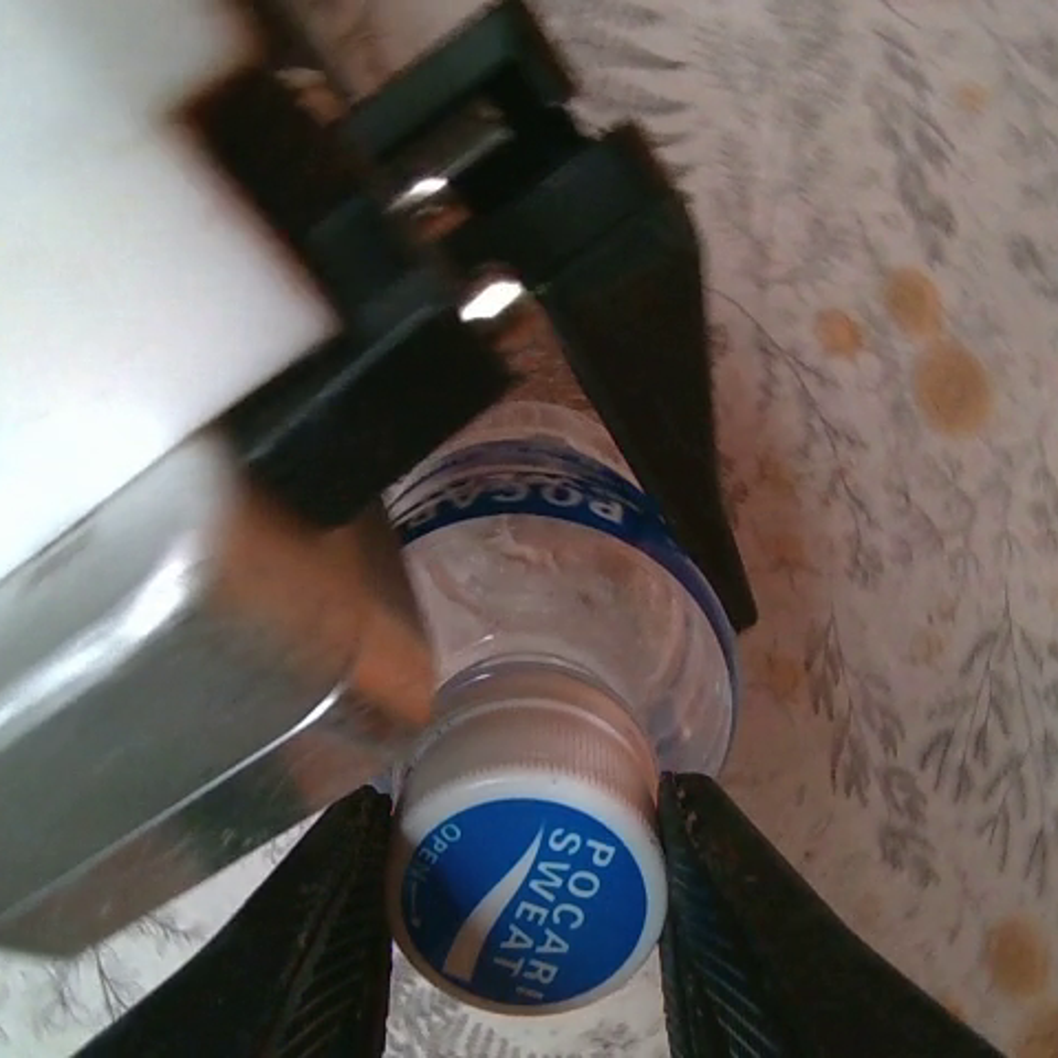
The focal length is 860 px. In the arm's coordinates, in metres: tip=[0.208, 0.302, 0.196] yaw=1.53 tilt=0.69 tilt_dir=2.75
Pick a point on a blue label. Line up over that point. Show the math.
Blue label: pixel (523, 891)
Going straight down, the gripper lands at: (521, 824)
Gap right in the picture: about -0.003 m
Gap up in the picture: about -0.004 m
Picture right, in the arm's axes = (cos(yaw), sin(yaw)) = (cos(1.53), sin(1.53)) = (0.041, 0.999)
Picture up, in the arm's axes = (-sin(yaw), cos(yaw)) = (-0.999, 0.041)
Move = gap right * picture right + gap up * picture up = -0.003 * (0.041, 0.999) + (-0.004) * (-0.999, 0.041) = (0.004, -0.003) m
Goal = tip + move = (0.208, 0.302) + (0.004, -0.003) = (0.212, 0.299) m
Distance to move = sqrt(0.004^2 + (-0.003)^2) = 0.005 m
Lined up already (within 0.02 m)? 0.005 < 0.02, so yes
